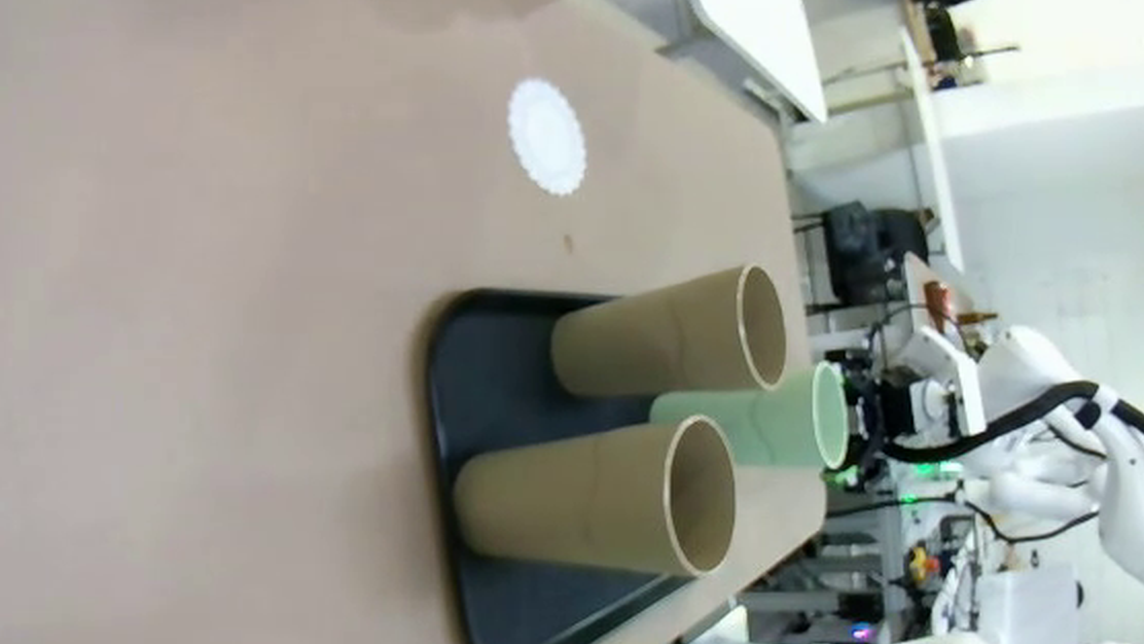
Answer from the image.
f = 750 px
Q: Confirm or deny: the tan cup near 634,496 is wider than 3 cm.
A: Yes
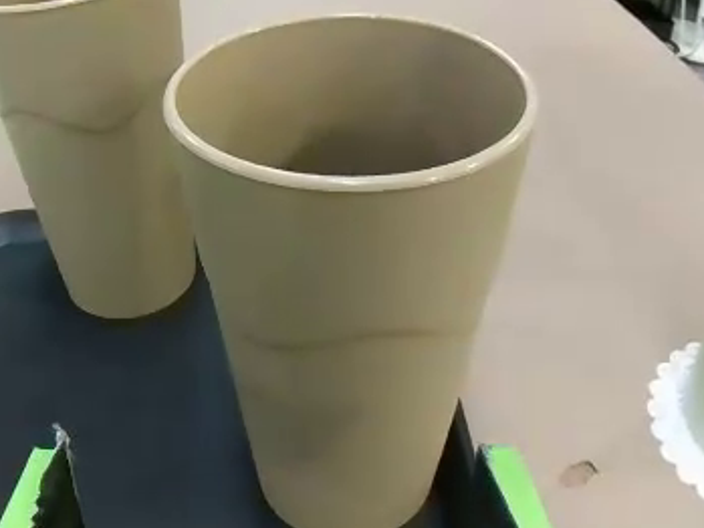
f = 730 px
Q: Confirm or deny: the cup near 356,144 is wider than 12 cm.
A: No
